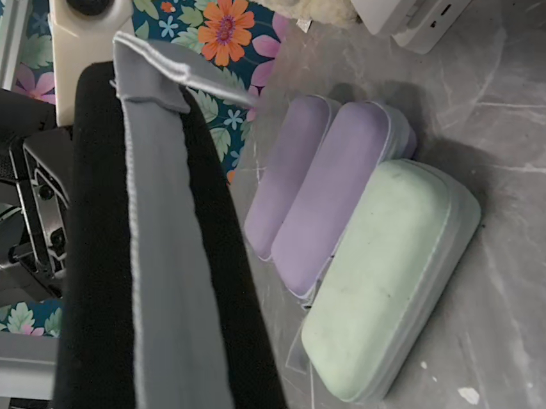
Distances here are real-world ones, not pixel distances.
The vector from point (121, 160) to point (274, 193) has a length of 38.9 cm.
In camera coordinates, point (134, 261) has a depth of 8.2 cm.
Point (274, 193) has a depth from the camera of 48.6 cm.
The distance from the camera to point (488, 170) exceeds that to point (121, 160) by 23.2 cm.
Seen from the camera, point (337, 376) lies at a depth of 34.8 cm.
